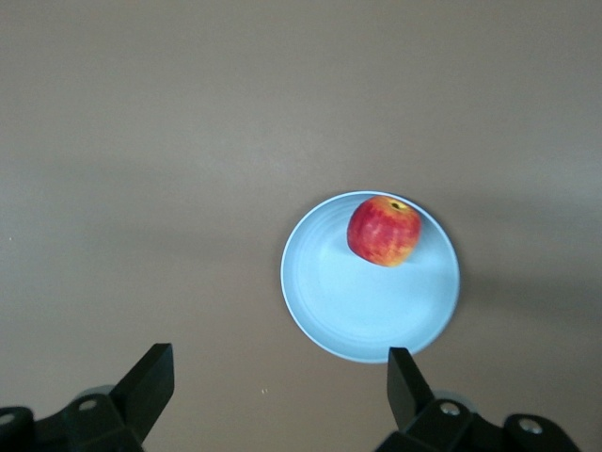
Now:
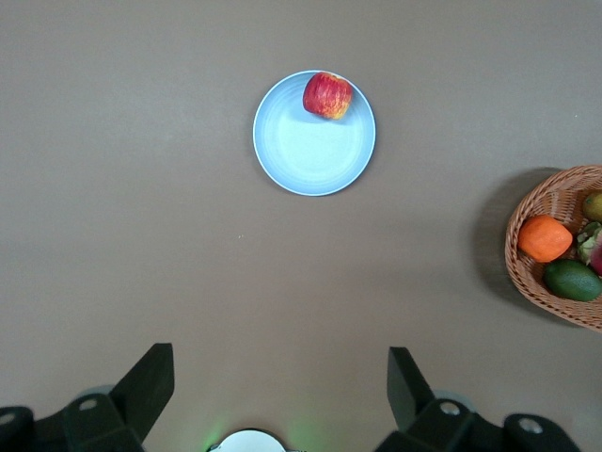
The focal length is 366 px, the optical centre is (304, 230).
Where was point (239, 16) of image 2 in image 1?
[273, 112]
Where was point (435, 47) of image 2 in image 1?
[564, 157]
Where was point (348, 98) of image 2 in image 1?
[410, 242]
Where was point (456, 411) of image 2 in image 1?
on the gripper
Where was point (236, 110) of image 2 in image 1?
[264, 231]
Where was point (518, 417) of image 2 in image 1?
on the gripper
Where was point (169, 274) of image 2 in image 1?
[177, 417]
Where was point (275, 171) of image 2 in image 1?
[308, 318]
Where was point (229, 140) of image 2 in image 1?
[253, 268]
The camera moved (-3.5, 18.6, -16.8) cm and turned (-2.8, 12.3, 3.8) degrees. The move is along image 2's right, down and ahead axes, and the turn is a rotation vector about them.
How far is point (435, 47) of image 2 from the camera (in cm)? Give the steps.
Same point in image 1: (564, 157)
Lens distortion: small
With the camera's turn undone = (564, 157) rotated by (2.8, -12.3, -3.8) degrees = (457, 135)
Shift in y = 135 - 47 = 88 px
Pixels from centre = 135 - 230 = -95 px
Depth = (focal length * move down - pixels from centre * move ahead) / shift = (366 * 18.6 - (-95) * (-16.8)) / 88 = (6807.6 - 1596) / 88 = 5211.6 / 88 = 59.2 cm
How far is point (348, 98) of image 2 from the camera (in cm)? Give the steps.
Same point in image 1: (410, 242)
Lens distortion: small
With the camera's turn undone = (410, 242) rotated by (2.8, -12.3, -3.8) degrees = (329, 220)
Shift in y = 220 - 98 = 122 px
Pixels from centre = 220 - 230 = -10 px
Depth = (focal length * move down - pixels from centre * move ahead) / shift = (366 * 18.6 - (-10) * (-16.8)) / 122 = (6807.6 - 168) / 122 = 6639.6 / 122 = 54.4 cm
